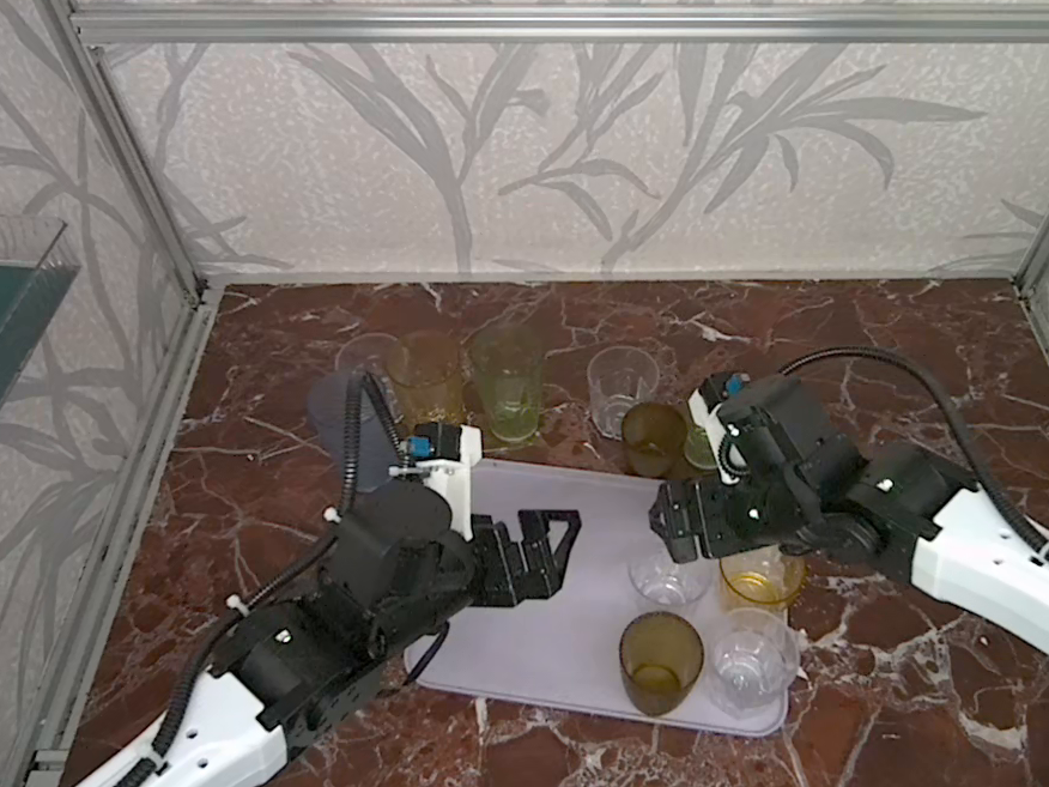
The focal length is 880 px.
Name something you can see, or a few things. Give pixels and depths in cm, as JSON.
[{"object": "clear cup behind blue", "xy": [386, 355], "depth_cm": 105.0}, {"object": "tall green plastic cup", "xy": [513, 417], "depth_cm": 101.4}]
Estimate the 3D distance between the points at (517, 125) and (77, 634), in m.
0.77
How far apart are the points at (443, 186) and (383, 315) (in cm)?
19.5
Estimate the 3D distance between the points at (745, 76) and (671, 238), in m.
0.26
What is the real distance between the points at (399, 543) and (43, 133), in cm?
70.6
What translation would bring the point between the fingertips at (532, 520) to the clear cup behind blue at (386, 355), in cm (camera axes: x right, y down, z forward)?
-18.7, -14.5, 28.5
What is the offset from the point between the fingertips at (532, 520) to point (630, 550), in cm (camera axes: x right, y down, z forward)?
9.3, 5.1, 11.6
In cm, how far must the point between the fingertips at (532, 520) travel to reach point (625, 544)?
15.7
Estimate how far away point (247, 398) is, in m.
1.10
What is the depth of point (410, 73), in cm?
104.0
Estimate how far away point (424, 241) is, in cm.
123.7
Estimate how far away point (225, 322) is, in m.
1.20
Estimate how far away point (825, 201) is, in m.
1.19
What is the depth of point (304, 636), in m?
0.56
